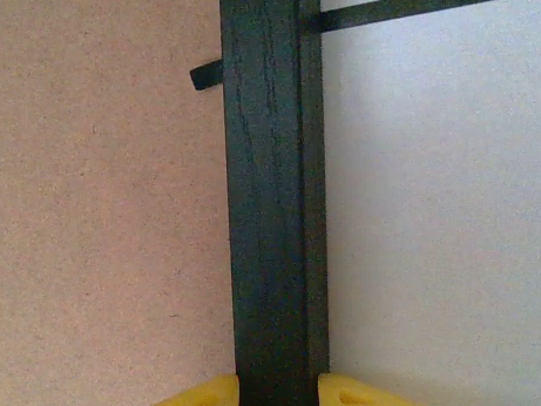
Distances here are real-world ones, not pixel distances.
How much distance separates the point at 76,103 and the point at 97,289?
4.8 cm

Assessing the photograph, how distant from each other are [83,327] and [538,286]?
0.108 meters

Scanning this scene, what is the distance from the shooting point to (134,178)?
113mm

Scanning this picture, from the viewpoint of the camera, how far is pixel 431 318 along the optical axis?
89mm

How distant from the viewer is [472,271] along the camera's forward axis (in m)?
0.086

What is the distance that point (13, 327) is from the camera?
0.133 meters

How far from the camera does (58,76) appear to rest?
0.121 meters

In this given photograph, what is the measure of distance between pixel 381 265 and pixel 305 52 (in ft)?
0.142

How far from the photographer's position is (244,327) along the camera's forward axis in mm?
89

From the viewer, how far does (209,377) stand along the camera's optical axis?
10.8 cm

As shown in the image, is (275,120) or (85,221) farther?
(85,221)

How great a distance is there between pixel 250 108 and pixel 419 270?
0.045m

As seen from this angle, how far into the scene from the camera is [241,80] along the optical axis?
88mm

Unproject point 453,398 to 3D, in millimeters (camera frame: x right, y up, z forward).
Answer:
(36, -38, 88)

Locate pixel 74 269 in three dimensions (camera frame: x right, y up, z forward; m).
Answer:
(-0.052, -0.018, 0.122)

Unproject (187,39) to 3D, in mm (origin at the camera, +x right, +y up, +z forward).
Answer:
(-19, 37, 106)

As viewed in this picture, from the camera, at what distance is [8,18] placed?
0.413ft

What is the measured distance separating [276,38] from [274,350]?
0.057 metres

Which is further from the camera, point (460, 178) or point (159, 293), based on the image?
point (159, 293)

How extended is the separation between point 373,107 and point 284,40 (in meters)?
0.022
